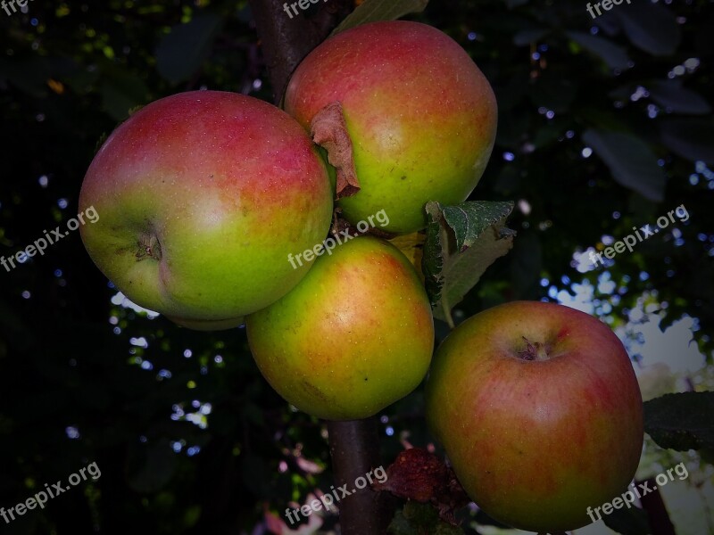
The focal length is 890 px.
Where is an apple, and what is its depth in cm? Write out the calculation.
Location: (206, 207)
Edges: (87, 250), (324, 164)
Size in the image = √((324 - 87)² + (250 - 164)²) = 252 px
Physical size ≈ 7.4 cm
Distance from the camera = focal length × physical size / size in the image = 890 × 7.4 / 252 = 26.1 cm
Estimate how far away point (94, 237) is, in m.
0.271
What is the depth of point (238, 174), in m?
0.257
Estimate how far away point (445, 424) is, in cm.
29.4
